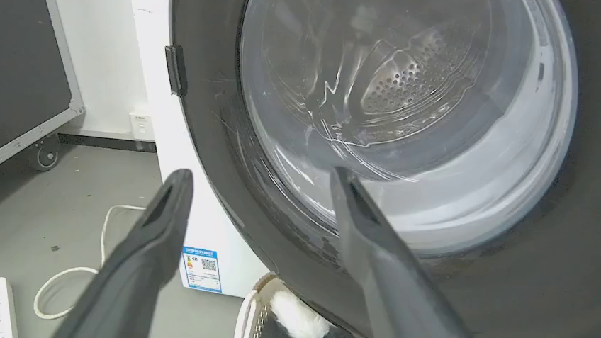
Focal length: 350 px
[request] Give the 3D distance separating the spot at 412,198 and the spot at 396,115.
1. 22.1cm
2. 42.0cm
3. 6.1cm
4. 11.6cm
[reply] 4
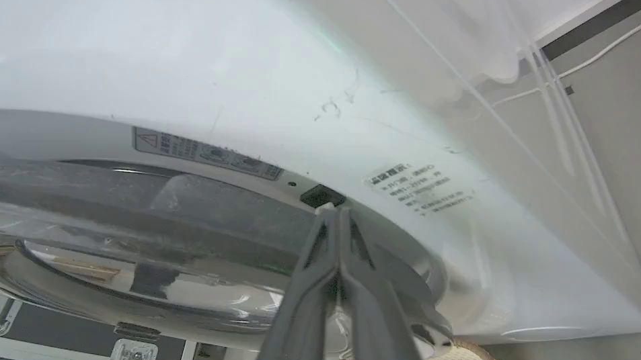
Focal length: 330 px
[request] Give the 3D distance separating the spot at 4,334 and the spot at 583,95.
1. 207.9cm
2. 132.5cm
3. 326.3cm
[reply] 2
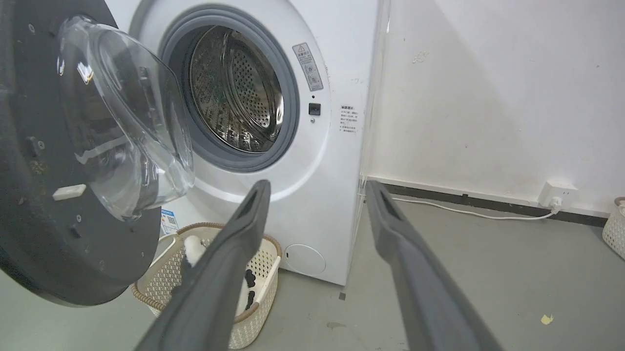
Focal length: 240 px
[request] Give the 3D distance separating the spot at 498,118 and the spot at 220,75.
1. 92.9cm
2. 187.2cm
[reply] 1
